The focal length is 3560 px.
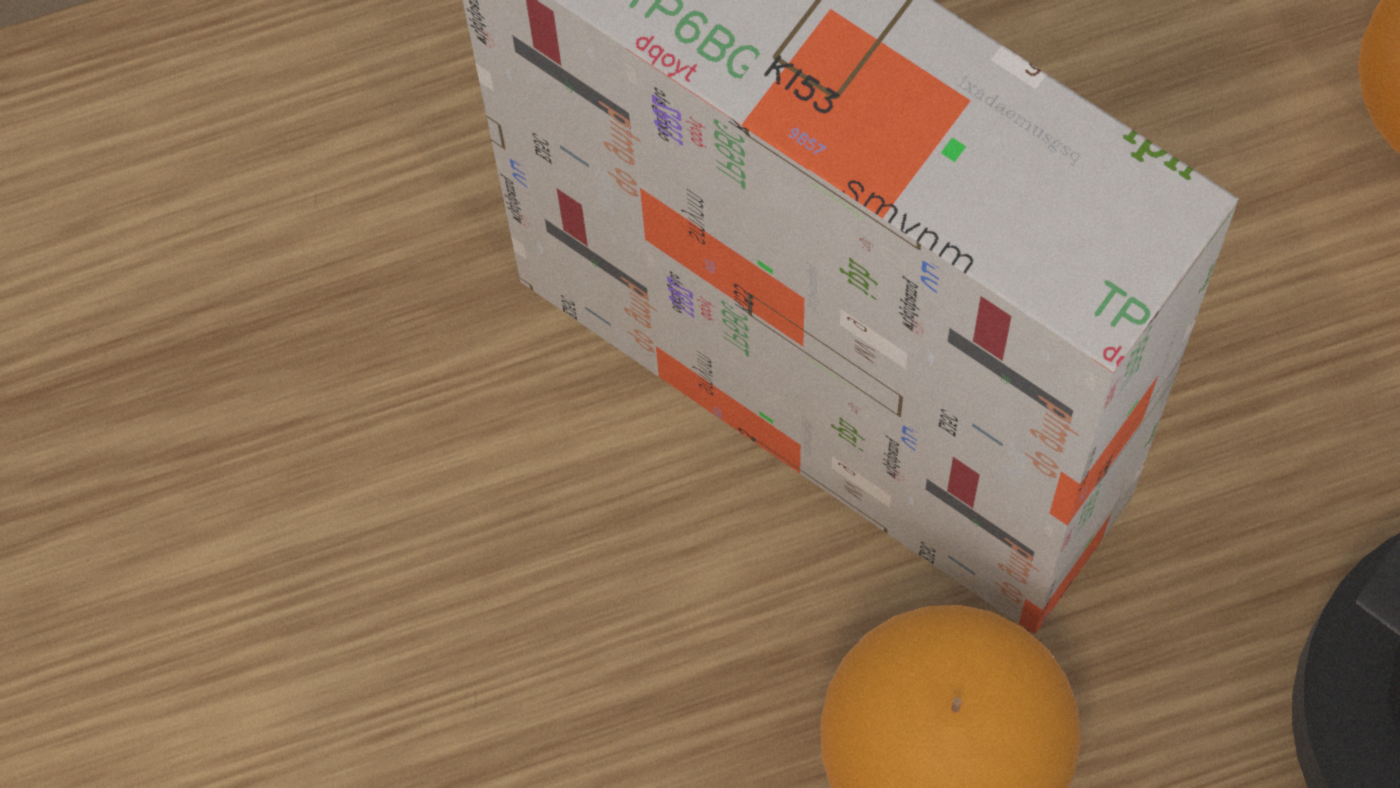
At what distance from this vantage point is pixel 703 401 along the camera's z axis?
1163 millimetres

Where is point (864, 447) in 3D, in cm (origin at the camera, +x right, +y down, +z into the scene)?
(5.0, 1.6, 108.6)

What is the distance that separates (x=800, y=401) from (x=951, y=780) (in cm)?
12.4

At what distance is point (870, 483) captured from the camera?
3.664ft

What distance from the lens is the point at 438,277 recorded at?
118.6cm

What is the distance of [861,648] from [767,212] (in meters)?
0.19

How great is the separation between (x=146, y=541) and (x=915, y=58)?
0.37 meters

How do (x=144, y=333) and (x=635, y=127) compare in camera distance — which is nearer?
(x=635, y=127)

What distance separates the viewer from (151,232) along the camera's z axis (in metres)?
1.19

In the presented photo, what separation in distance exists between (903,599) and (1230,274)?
0.16 m

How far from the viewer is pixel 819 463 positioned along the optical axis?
113.6 centimetres

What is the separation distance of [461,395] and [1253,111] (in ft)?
0.93

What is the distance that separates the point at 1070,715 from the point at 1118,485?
0.235ft

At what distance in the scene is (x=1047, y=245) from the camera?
89.0 cm

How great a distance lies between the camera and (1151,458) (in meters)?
1.16

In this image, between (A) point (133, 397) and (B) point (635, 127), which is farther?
(A) point (133, 397)

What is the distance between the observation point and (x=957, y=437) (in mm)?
1014

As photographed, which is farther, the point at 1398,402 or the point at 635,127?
the point at 1398,402

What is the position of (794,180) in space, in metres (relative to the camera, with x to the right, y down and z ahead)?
(0.024, -0.055, 0.913)

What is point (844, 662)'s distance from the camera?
3.593 feet

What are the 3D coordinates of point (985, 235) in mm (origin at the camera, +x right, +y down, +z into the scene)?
(72, -40, 891)
